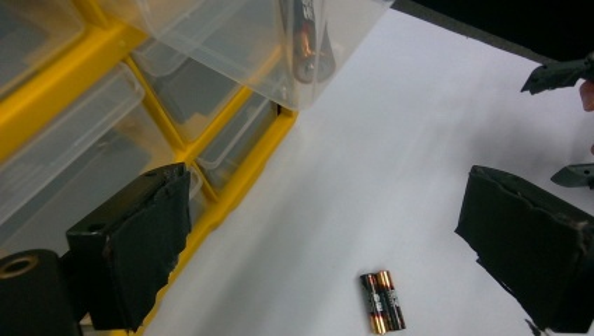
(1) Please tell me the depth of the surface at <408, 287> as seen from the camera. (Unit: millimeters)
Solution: 280 millimeters.
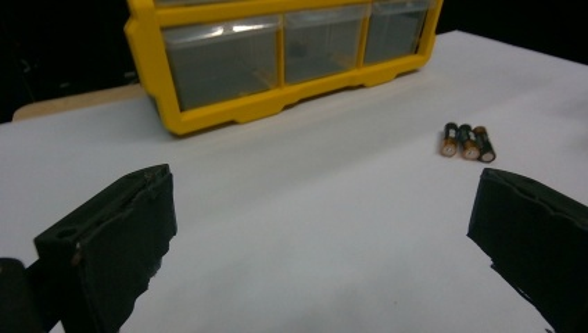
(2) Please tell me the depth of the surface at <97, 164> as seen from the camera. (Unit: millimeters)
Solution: 275 millimeters.
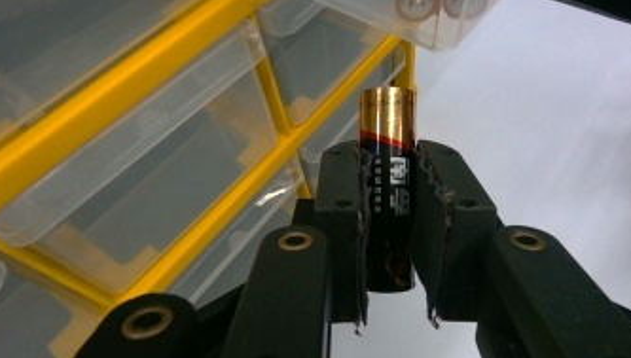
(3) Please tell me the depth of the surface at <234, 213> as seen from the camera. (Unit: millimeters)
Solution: 226 millimeters.
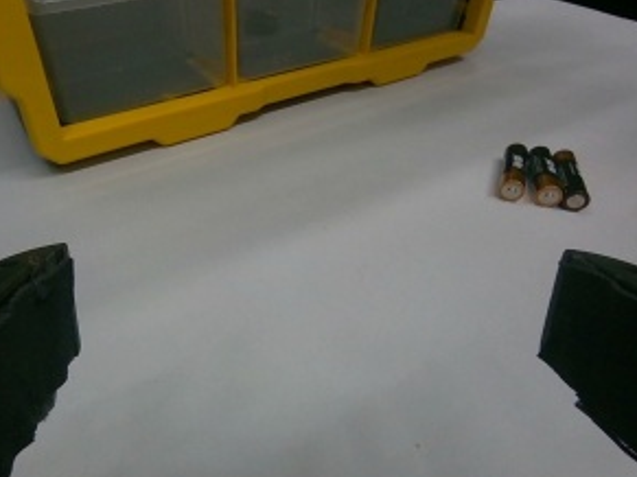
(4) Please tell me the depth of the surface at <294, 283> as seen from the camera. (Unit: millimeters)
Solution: 228 millimeters.
